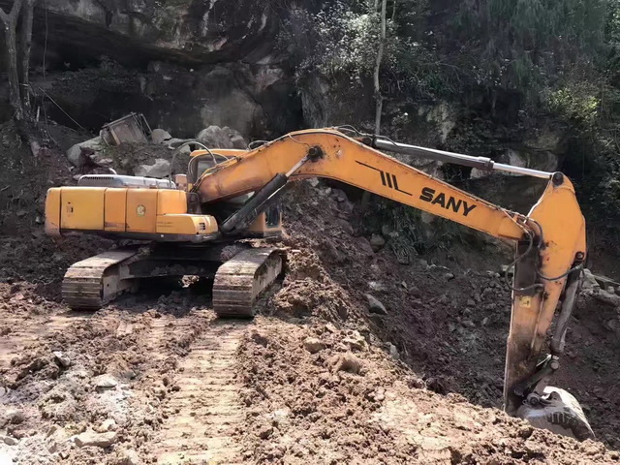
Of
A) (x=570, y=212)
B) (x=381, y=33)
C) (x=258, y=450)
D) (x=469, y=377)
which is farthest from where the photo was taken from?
(x=381, y=33)

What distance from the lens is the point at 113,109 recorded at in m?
15.1

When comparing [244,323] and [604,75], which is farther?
[604,75]

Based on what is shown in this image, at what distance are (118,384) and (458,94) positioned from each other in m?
11.7

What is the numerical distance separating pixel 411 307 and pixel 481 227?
4.68 m

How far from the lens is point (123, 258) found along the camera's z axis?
7262 millimetres

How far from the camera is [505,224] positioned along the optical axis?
553 cm

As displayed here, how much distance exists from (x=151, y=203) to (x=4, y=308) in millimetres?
2245

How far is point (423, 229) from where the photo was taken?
43.2ft

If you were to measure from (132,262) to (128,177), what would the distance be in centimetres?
118

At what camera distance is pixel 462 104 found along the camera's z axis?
13.8 m

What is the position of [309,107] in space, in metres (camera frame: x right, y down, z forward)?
(-0.01, -3.45, 14.91)

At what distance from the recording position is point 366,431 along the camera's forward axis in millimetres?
3512

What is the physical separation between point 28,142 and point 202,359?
29.9ft

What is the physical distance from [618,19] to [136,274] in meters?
14.6

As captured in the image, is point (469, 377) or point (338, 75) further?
point (338, 75)

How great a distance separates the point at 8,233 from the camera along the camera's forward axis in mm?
10391

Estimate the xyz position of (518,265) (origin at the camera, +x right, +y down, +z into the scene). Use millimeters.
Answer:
(2101, 336, 5457)

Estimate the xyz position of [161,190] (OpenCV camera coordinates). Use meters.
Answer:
(-1.89, -0.54, 6.91)

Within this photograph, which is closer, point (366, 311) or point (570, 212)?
point (570, 212)

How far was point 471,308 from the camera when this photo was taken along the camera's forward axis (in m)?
10.6

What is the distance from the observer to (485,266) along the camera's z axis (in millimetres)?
12820

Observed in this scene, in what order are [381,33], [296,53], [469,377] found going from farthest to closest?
1. [296,53]
2. [381,33]
3. [469,377]
